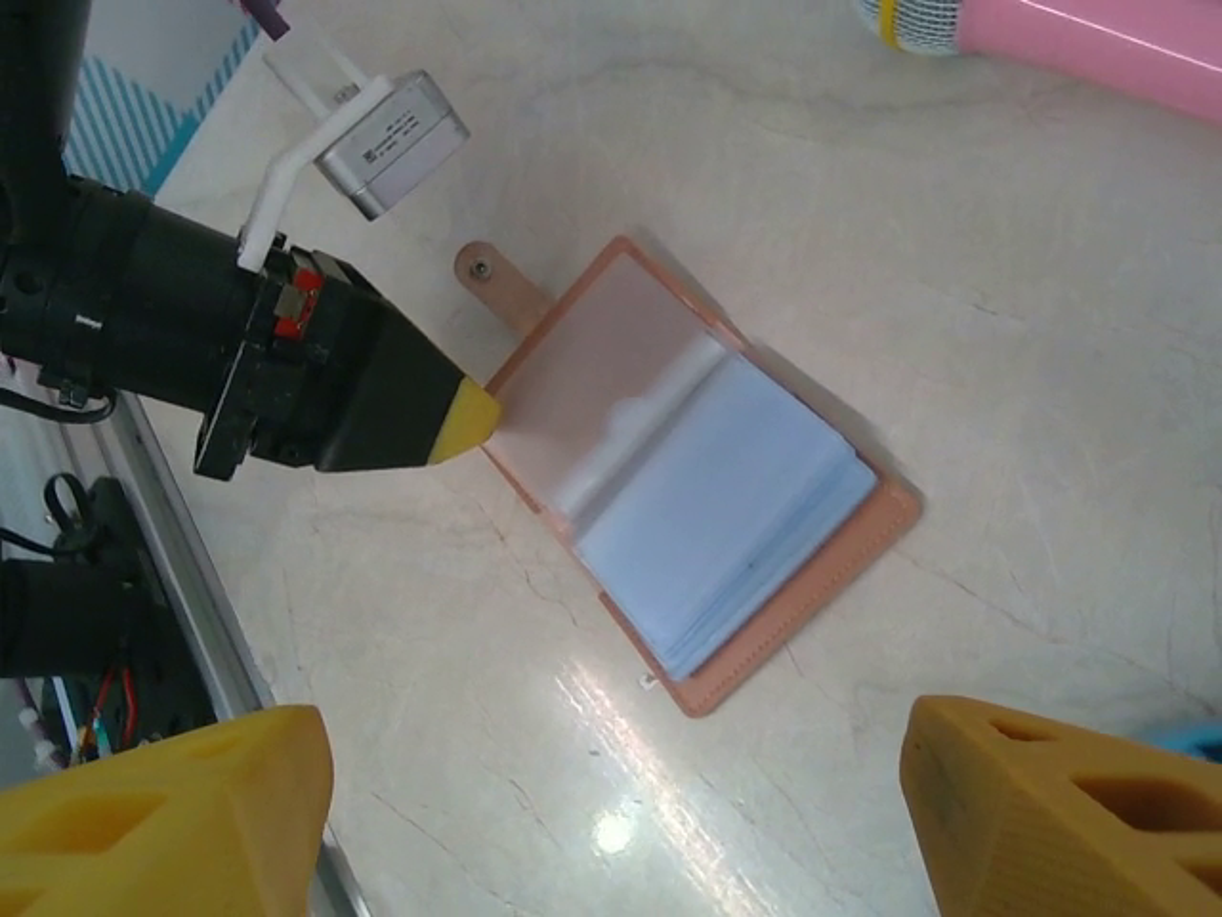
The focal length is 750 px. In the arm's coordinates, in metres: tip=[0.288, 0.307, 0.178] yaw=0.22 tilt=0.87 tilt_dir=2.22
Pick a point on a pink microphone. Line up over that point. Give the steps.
Pink microphone: pixel (1152, 48)
Spot straight below the gripper: (850, 712)
Gap right in the image ≈ 0.105 m
Gap up in the image ≈ 0.172 m
Image right, in the arm's axes = (cos(yaw), sin(yaw)) = (cos(0.22), sin(0.22)) = (0.976, 0.218)
Image up, in the arm's axes = (-sin(yaw), cos(yaw)) = (-0.218, 0.976)
Move = gap right * image right + gap up * image up = 0.105 * (0.976, 0.218) + 0.172 * (-0.218, 0.976) = (0.065, 0.191) m
Goal = tip + move = (0.288, 0.307) + (0.065, 0.191) = (0.353, 0.498) m
Length of the move = sqrt(0.065^2 + 0.191^2) = 0.202 m
Lined up before moving (within 0.02 m)? 0.202 >= 0.02, so no
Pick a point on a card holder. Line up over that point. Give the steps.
Card holder: pixel (608, 358)
Spot straight below the gripper: (850, 712)
Gap right in the image ≈ -0.082 m
Gap up in the image ≈ 0.139 m
Image right, in the arm's axes = (cos(yaw), sin(yaw)) = (cos(0.22), sin(0.22)) = (0.976, 0.218)
Image up, in the arm's axes = (-sin(yaw), cos(yaw)) = (-0.218, 0.976)
Move = gap right * image right + gap up * image up = -0.082 * (0.976, 0.218) + 0.139 * (-0.218, 0.976) = (-0.110, 0.118) m
Goal = tip + move = (0.288, 0.307) + (-0.110, 0.118) = (0.178, 0.425) m
Length of the move = sqrt((-0.110)^2 + 0.118^2) = 0.161 m
Lined up before moving (within 0.02 m)? 0.161 >= 0.02, so no
